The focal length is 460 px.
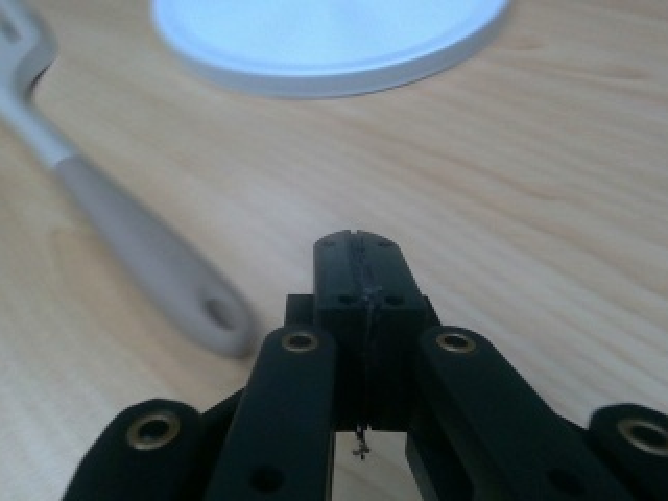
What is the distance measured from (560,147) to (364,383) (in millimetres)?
156

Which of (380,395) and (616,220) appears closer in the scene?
(380,395)

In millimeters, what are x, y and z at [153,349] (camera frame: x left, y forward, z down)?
(60, 147, 33)

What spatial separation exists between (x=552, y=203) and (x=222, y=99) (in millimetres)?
157

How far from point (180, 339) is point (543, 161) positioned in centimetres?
15.6

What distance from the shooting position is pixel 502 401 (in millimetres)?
61

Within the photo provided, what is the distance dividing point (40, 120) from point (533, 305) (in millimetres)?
236

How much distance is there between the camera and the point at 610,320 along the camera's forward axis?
0.147 metres

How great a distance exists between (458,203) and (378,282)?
0.325ft

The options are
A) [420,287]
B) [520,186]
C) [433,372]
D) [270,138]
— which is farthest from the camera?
[270,138]

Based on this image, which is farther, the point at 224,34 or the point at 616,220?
the point at 224,34

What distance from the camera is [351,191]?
0.603 ft

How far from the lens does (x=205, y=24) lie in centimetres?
25.0

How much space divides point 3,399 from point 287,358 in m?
0.124

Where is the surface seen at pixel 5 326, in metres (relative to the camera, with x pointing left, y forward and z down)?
(0.117, 0.153, 0.027)

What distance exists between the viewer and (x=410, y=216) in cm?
17.5

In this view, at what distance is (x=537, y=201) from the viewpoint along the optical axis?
17.6 centimetres

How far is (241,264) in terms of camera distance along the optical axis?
6.51 inches

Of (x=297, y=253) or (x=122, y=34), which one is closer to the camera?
(x=297, y=253)

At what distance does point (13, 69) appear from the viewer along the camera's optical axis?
0.812 feet

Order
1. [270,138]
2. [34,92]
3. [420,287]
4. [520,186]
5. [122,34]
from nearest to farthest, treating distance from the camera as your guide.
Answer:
[420,287]
[520,186]
[270,138]
[34,92]
[122,34]

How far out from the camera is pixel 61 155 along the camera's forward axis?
0.204m

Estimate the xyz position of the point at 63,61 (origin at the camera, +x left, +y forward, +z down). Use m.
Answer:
(0.157, 0.253, -0.110)
